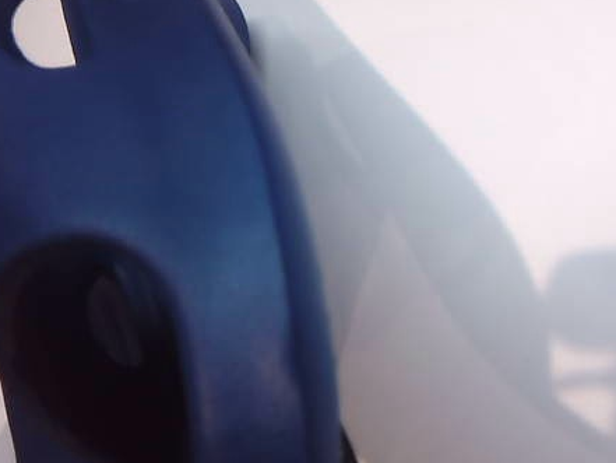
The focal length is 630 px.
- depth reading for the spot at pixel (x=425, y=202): 9.0 in
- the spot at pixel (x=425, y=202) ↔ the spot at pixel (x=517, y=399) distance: 2.9 in
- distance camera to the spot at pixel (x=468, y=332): 8.2 in
